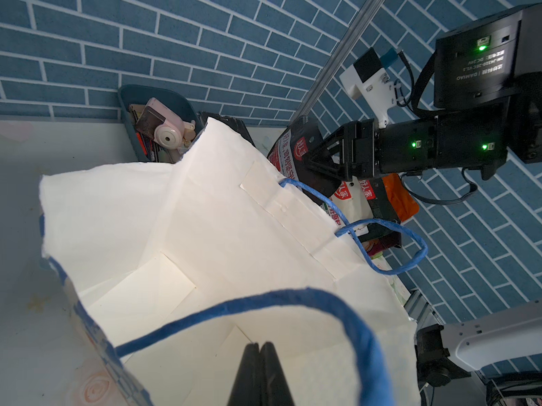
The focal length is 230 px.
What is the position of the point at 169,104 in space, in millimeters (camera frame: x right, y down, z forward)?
(-251, -224, 556)

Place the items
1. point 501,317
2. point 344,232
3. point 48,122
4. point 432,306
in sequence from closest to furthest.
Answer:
1. point 344,232
2. point 501,317
3. point 48,122
4. point 432,306

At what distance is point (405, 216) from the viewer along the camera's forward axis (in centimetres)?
42.5

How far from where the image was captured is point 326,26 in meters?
0.71

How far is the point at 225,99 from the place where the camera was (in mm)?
696

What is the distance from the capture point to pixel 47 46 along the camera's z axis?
1.224 ft

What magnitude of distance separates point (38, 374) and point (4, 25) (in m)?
0.46

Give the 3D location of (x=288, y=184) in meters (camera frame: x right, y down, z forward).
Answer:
(0.015, -0.015, 0.218)

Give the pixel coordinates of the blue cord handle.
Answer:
[293,298]

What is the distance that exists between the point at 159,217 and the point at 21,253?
0.25m

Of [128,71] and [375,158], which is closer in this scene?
[375,158]

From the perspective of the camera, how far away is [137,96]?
0.52 m

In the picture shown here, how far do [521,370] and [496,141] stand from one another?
0.81 meters

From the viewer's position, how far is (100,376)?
0.27m

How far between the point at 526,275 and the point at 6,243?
1063 mm

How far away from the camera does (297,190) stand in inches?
9.14

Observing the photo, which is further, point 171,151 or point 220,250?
point 171,151

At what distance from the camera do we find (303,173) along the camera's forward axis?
0.35m
